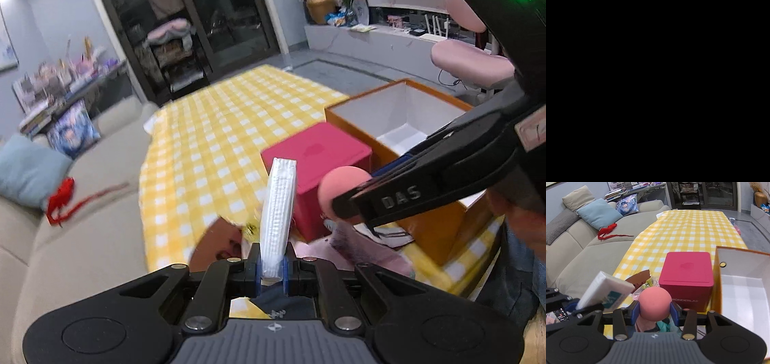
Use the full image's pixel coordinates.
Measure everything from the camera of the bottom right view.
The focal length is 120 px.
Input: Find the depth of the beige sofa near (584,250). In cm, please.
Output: 82.6 cm.
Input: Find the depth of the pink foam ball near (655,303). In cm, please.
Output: 14.2 cm.
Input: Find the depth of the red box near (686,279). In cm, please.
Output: 22.9 cm.
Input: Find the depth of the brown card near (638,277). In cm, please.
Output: 42.3 cm.
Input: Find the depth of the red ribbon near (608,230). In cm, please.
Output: 87.9 cm.
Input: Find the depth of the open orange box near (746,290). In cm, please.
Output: 28.4 cm.
